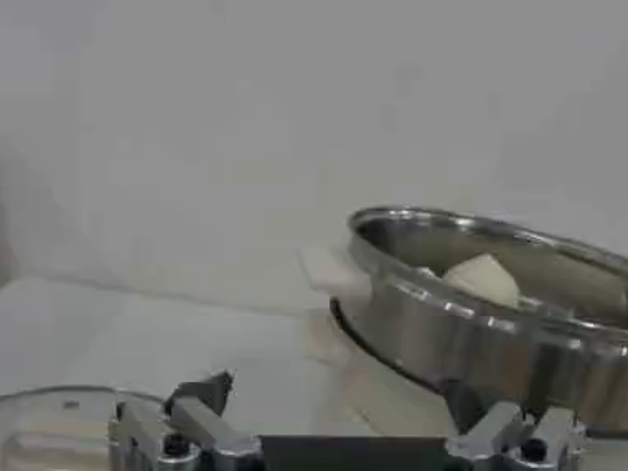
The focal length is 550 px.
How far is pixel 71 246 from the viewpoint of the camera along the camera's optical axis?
762 millimetres

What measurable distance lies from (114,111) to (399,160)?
14.80 inches

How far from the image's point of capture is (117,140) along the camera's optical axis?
28.16 inches

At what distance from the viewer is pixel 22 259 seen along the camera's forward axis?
76.9cm

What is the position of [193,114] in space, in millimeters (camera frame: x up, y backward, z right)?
(156, -705, -155)

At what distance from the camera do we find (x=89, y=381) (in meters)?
0.557

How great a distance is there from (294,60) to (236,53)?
0.072 m

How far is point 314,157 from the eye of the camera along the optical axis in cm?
72.1

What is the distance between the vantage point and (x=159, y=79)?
69.1cm

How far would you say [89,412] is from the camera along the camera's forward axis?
49.5 cm

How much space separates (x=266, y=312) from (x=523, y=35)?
496 millimetres

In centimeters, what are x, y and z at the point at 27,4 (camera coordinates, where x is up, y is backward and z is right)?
(28.1, -66.4, -34.9)

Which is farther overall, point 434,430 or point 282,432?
point 282,432

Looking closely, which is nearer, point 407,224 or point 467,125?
point 407,224

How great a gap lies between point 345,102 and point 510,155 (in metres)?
0.229

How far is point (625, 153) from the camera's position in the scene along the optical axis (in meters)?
0.721

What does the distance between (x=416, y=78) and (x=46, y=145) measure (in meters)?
0.489

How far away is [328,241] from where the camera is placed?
758 mm

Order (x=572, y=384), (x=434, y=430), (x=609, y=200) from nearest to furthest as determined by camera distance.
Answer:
(x=572, y=384) < (x=434, y=430) < (x=609, y=200)

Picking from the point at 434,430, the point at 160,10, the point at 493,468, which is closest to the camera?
the point at 493,468

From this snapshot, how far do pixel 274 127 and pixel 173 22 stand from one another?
175mm

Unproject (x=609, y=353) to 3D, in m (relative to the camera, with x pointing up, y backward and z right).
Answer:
(-0.068, -0.311, 0.171)

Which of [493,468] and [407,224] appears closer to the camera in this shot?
[493,468]
